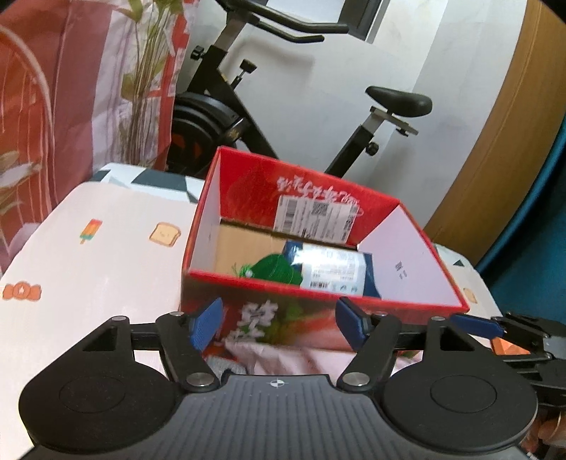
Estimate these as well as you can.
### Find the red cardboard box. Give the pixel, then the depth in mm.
(x=248, y=318), 197 mm

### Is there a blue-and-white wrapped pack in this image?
yes

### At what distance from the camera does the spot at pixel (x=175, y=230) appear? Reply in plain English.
Along the camera's viewing axis, the spot at pixel (x=175, y=230) is 365 mm out.

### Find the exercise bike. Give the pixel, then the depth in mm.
(x=248, y=117), 815 mm

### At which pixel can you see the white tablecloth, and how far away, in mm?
(x=106, y=255), 287 mm

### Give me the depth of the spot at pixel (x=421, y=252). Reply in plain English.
The camera's distance to the spot at pixel (x=421, y=252) comes out to 330 mm.

